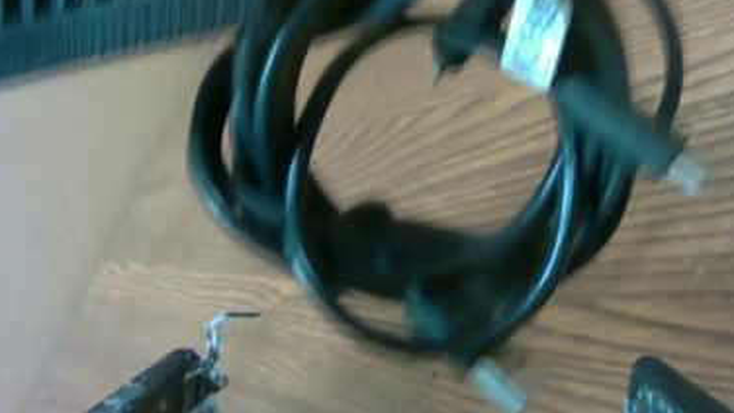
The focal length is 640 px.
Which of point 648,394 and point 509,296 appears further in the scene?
point 509,296

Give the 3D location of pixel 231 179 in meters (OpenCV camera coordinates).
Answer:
(-0.026, -0.006, 0.127)

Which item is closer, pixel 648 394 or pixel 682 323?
pixel 648 394

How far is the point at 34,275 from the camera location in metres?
0.84

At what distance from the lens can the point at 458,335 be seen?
134 millimetres

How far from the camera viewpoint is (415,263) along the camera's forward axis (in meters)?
0.13

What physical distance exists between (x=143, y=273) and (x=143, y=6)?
26.04 inches

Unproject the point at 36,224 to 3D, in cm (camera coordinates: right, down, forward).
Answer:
(-41.4, 2.0, 84.6)

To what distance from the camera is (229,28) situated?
0.11m

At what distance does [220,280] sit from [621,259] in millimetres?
377

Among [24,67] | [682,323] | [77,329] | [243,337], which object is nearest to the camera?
[24,67]

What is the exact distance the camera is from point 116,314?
0.73 metres

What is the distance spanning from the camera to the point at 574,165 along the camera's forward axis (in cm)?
11.8

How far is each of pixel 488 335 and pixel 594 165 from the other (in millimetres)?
42

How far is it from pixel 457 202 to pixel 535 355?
0.11 metres

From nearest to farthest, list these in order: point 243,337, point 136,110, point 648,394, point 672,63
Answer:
1. point 648,394
2. point 672,63
3. point 243,337
4. point 136,110

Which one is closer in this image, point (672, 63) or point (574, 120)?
point (574, 120)

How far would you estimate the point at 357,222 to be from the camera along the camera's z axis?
0.441 ft

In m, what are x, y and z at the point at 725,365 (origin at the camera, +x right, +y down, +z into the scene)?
(0.117, 0.052, 0.200)

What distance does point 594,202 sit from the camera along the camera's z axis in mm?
123

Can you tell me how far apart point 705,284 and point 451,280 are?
131 mm

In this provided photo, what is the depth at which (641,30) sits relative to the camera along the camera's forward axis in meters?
0.29

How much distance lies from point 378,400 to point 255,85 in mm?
244
